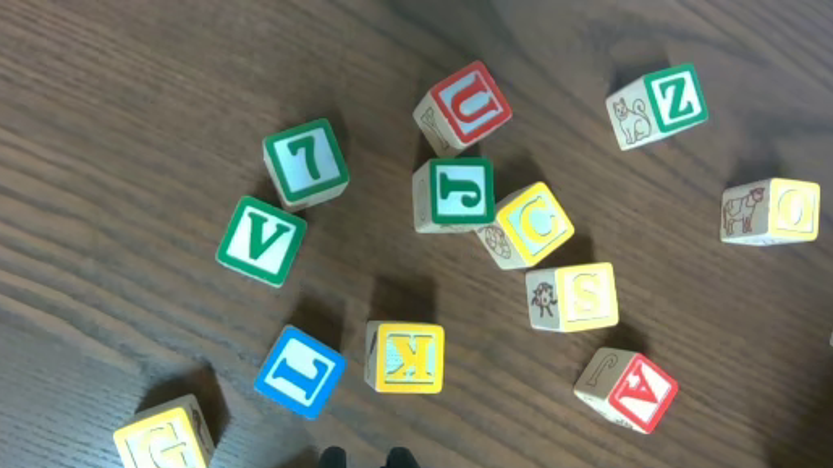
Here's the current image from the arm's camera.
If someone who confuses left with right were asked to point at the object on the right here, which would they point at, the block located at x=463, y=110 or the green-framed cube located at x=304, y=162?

the green-framed cube

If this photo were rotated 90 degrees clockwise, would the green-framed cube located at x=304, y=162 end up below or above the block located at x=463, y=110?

above

